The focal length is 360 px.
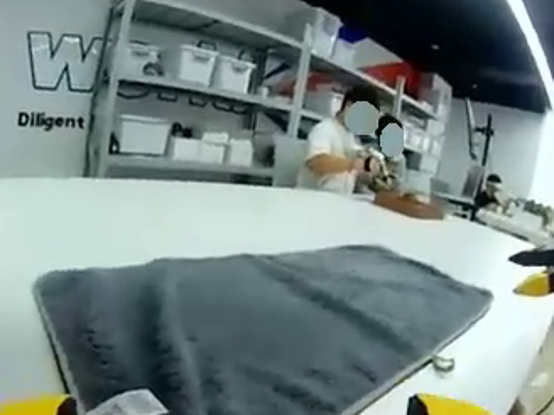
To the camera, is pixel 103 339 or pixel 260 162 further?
pixel 260 162

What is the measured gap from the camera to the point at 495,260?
40.05 inches

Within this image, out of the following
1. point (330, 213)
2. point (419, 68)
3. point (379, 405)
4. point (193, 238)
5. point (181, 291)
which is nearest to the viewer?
point (379, 405)

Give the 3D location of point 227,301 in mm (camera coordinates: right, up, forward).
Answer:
(-58, -110, 407)

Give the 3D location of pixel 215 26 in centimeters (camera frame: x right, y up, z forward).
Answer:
(-44.5, 144.4, 254.0)

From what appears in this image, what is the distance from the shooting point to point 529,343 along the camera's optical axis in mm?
439

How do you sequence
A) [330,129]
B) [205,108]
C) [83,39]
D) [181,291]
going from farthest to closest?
[205,108] > [83,39] > [330,129] > [181,291]

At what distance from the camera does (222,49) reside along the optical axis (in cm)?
305.4

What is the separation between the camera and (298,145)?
84.92 inches

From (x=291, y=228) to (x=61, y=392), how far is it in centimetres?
68.9

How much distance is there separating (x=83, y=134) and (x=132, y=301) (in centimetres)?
255.9

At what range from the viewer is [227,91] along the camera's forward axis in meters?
2.47

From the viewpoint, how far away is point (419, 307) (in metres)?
0.49

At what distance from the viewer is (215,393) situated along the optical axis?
0.25 meters

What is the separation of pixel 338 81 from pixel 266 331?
400.7 cm

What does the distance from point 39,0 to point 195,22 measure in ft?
4.08

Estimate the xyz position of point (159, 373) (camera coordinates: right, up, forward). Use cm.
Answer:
(-9.2, -13.2, 25.2)

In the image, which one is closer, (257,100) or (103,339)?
(103,339)

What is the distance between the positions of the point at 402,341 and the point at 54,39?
112.21 inches

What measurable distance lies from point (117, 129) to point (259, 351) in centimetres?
239.8

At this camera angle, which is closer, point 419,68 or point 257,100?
point 257,100

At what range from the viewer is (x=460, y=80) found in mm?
5198

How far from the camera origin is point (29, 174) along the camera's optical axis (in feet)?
7.25
